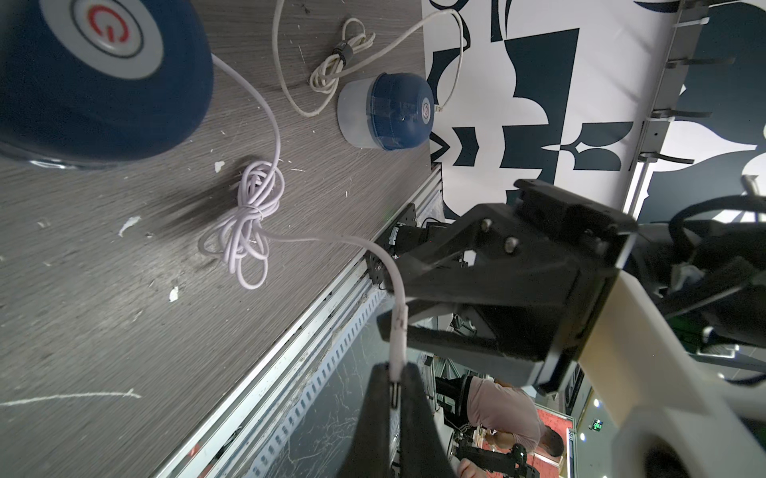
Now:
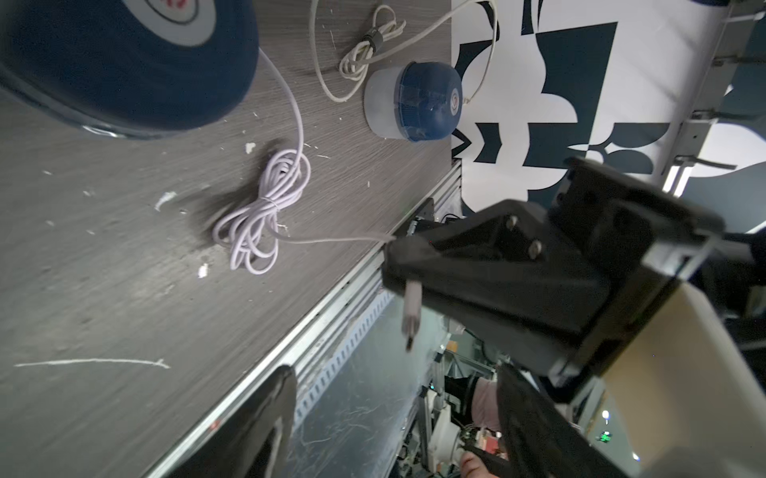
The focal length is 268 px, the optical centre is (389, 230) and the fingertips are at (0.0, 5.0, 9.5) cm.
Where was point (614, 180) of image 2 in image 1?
[555, 199]
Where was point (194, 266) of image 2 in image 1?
[164, 290]
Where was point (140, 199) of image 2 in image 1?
[102, 226]
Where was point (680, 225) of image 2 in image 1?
[607, 229]
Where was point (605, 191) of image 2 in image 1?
[549, 209]
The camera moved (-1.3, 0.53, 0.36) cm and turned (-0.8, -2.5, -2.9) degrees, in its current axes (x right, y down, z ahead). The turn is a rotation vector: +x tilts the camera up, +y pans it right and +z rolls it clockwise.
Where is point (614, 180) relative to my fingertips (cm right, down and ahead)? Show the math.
Match in image 1: (555, 199)
Lens distortion: small
With the camera's turn undone = (555, 199) rotated by (0.8, 2.5, 2.9) degrees = (573, 203)
Shift in x = 573 - 614 = -41 px
Pixels from centre = 573 - 389 = 184 px
Depth = (focal length · move right - pixels from centre · move ahead) / shift = (268 · (-1.3) - 184 · 0.36) / (-41) = (-348.4 - 66.24) / (-41) = -414.64 / (-41) = 10.1 cm
Right of the camera = (x - centre x) · depth / focal length = (614 - 389) · 10.1 / 268 = 8.5 cm
Down from the camera = (y - centre y) · depth / focal length = (180 - 230) · 10.1 / 268 = -1.9 cm
Offset = (right, down, depth) - fingertips = (8.5, -1.9, 10.1) - (0.0, 5.0, 9.5) = (8.5, -6.9, 0.6) cm
Between the fingers? no
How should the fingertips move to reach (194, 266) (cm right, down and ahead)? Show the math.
Match in image 1: (164, 290)
Lens distortion: small
With the camera's turn undone = (164, 290) rotated by (0.8, 2.5, 2.9) degrees = (181, 273)
Shift in x = 181 - 194 = -13 px
Pixels from centre = 181 - 389 = -208 px
Depth = (focal length · move right - pixels from centre · move ahead) / shift = (268 · (-1.3) - (-208) · 0.36) / (-13) = (-348.4 - (-74.88)) / (-13) = -273.52 / (-13) = 21.0 cm
Right of the camera = (x - centre x) · depth / focal length = (194 - 389) · 21.0 / 268 = -15.3 cm
Down from the camera = (y - centre y) · depth / focal length = (266 - 230) · 21.0 / 268 = 2.8 cm
Offset = (right, down, depth) - fingertips = (-15.3, 2.8, 21.0) - (0.0, 5.0, 9.5) = (-15.3, -2.2, 11.5) cm
Between the fingers? no
